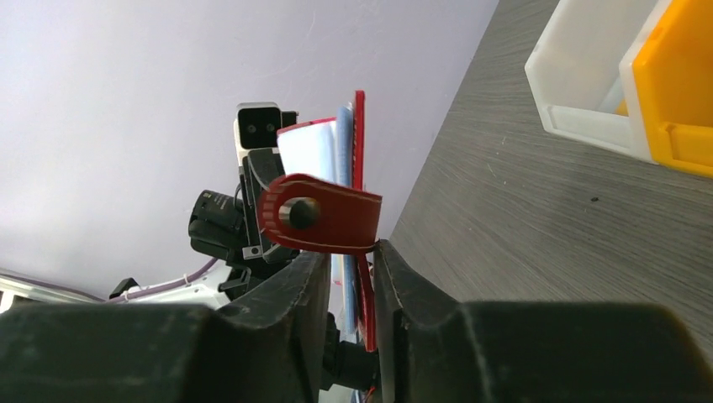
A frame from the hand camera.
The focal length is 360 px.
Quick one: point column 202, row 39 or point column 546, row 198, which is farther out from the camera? point column 202, row 39
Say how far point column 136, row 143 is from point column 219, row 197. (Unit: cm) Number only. 43.8
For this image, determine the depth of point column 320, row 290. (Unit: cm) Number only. 9.7
